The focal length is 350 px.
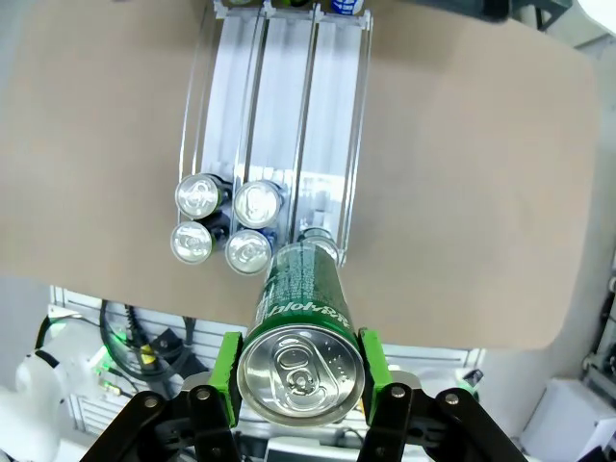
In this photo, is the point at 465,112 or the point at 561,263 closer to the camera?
the point at 465,112

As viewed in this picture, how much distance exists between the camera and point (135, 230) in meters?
0.523

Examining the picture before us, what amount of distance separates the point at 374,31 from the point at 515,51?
0.256 metres

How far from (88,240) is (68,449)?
68.4 cm

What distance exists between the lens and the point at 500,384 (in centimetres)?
155.3

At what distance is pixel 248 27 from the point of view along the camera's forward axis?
1.518 ft

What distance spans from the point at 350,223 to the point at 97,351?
61.7 cm

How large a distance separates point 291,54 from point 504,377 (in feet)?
5.959

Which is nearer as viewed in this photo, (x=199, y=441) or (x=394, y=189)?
(x=199, y=441)

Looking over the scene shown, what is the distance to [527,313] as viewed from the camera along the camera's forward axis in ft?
1.797

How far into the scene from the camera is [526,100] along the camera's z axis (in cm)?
48.4

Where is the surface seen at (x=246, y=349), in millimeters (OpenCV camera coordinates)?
(-20, 36, 111)

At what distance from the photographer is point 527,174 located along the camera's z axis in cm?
50.5

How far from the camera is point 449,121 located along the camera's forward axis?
492 mm

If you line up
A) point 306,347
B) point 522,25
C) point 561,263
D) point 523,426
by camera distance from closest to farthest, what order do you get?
point 306,347, point 522,25, point 561,263, point 523,426

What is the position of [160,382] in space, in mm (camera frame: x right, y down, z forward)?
(-334, 322, 697)

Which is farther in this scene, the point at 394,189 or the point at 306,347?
the point at 394,189

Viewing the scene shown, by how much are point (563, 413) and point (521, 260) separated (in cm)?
161.6

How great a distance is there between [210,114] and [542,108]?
1.828ft

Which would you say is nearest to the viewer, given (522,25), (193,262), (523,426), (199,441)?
(199,441)

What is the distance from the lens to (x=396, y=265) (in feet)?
1.742

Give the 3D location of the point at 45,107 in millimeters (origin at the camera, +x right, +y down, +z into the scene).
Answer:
(-487, -246, 484)

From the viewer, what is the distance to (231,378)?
0.353 feet
